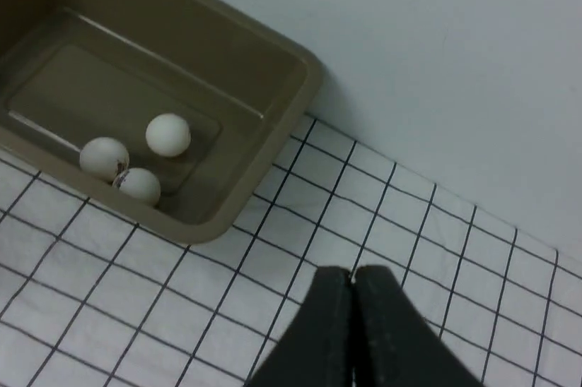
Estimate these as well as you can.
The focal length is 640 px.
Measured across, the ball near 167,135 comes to 3.9 cm.
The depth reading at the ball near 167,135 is 57.0 cm.
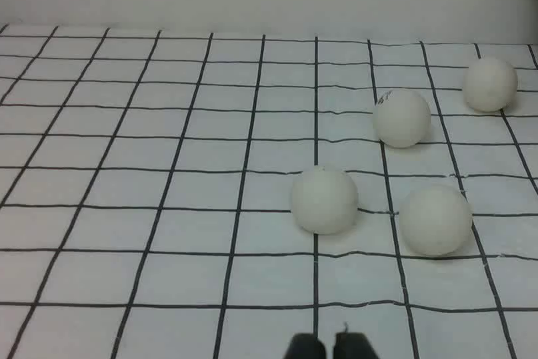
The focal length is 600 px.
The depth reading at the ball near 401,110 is 40.3 cm.
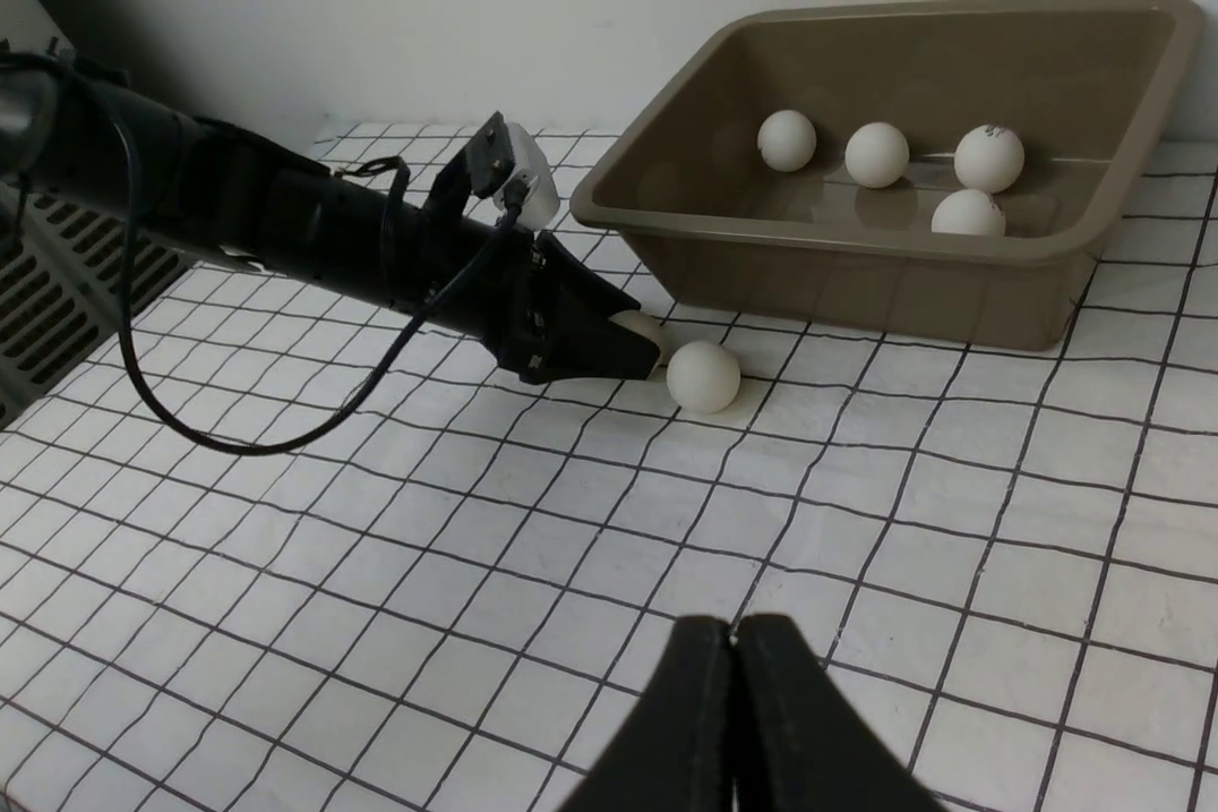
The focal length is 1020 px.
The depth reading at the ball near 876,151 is 66.9 cm.
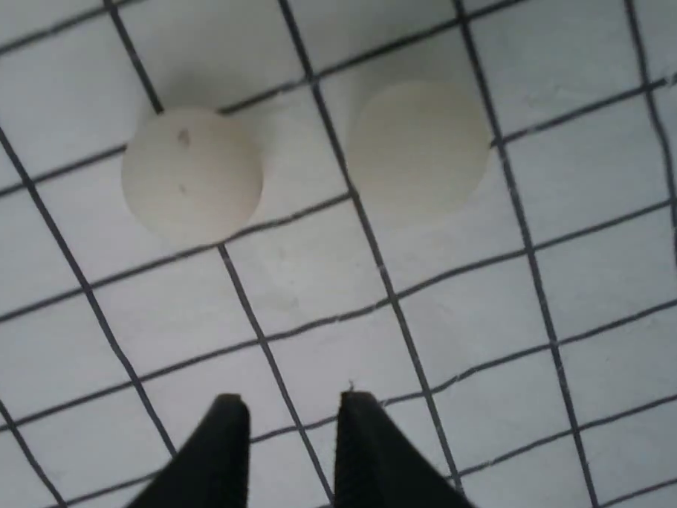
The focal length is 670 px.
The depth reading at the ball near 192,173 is 19.5 cm.
